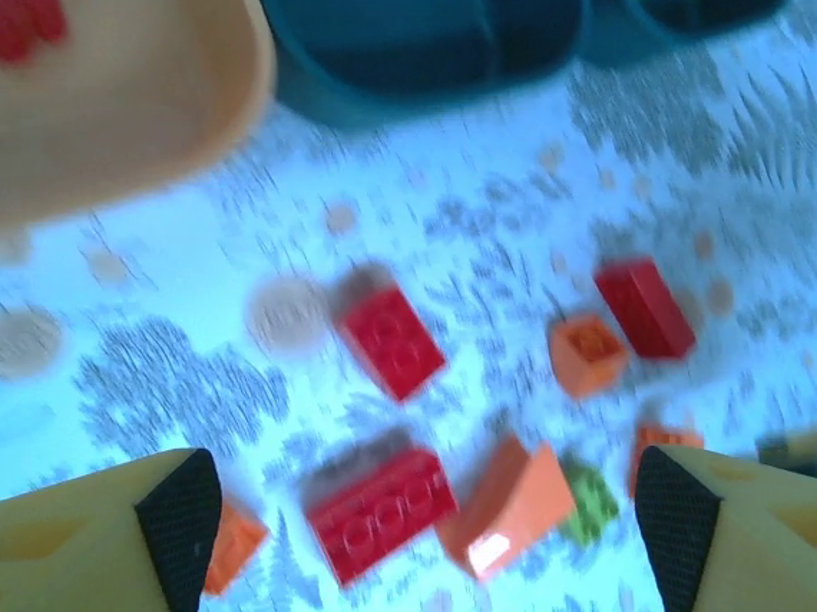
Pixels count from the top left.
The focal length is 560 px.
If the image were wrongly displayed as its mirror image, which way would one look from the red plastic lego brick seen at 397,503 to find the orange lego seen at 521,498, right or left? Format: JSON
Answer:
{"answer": "left"}
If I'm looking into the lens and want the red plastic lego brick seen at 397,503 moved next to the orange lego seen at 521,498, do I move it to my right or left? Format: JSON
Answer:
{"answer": "left"}
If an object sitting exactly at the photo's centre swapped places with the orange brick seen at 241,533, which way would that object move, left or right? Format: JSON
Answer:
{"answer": "left"}
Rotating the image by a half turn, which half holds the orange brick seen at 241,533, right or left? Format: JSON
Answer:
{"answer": "right"}
